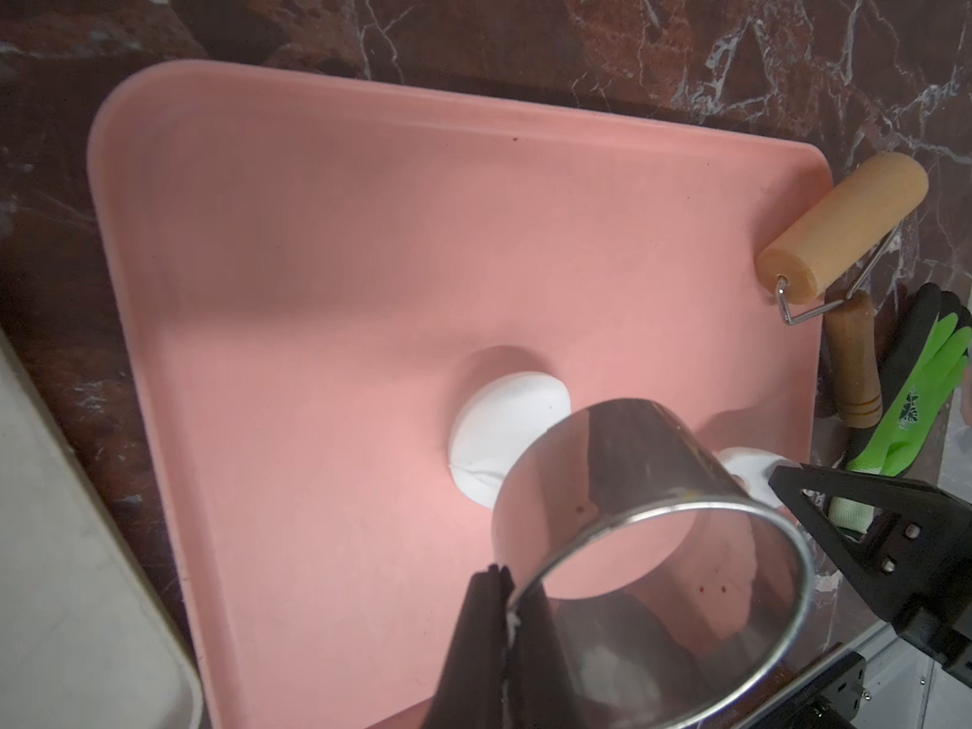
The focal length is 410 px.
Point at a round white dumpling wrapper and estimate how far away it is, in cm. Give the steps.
Location: (508, 430)
Endpoints: (455, 484), (546, 373)
Size in the image = √((546 - 455)² + (484 - 373)²) = 144 px
Actual size ≈ 6.5 cm
Distance = focal length · actual size / size in the image = 410 · 6.5 / 144 = 18.5 cm
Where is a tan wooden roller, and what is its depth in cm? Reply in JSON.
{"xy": [844, 229], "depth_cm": 23.6}
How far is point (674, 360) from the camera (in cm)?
24.7
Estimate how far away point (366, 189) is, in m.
0.159
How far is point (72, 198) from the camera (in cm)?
12.7
